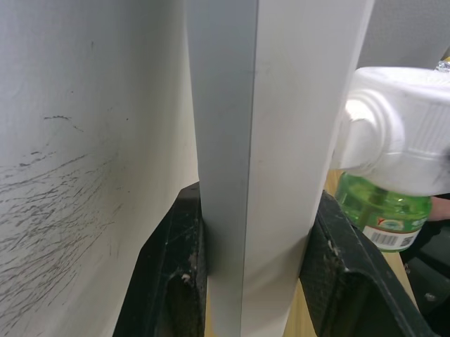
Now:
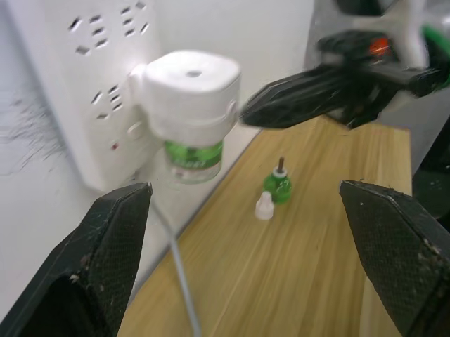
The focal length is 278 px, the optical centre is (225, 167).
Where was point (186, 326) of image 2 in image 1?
out of view
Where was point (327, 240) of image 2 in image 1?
hidden
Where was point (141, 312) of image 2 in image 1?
out of view
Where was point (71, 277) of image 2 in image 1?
on the gripper
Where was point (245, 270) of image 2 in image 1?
out of view
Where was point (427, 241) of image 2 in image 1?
on the gripper
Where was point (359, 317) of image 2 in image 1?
out of view
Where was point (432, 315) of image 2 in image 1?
on the gripper
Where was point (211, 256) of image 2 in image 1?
out of view
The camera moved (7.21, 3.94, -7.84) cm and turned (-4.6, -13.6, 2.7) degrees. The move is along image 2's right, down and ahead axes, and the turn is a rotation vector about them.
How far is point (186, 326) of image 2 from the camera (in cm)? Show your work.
In image 1: out of view, so can't triangulate
Depth by eye ≈ 27.9 cm
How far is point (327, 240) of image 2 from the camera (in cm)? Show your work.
In image 1: hidden, so can't triangulate
Depth by eye ≈ 36.2 cm
